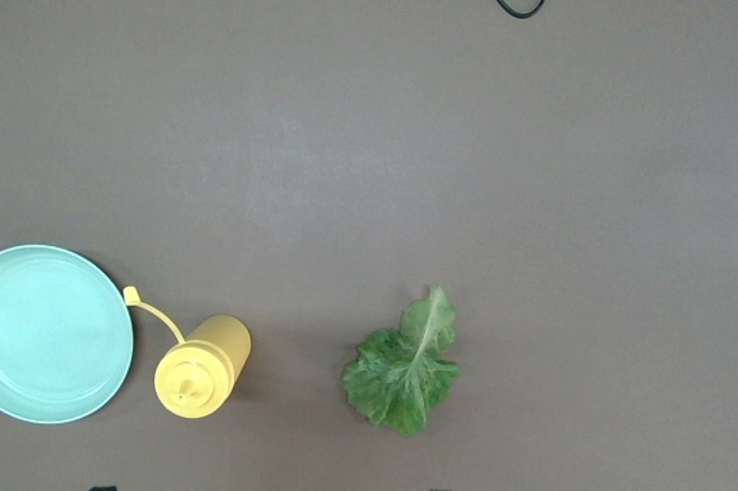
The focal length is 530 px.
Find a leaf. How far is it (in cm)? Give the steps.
Pixel: (398, 378)
Edges: (363, 414), (453, 325)
Apparent span = sqrt((453 - 363)**2 + (414 - 325)**2) = 127 px
Real span ~ 14.3 cm
Depth = focal length * real span / apparent span = 530 * 14.3 / 127 = 59.7 cm
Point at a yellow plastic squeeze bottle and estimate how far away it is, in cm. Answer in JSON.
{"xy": [197, 372], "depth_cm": 42.2}
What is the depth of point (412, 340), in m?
0.58
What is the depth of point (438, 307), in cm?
56.1
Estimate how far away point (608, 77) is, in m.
0.55
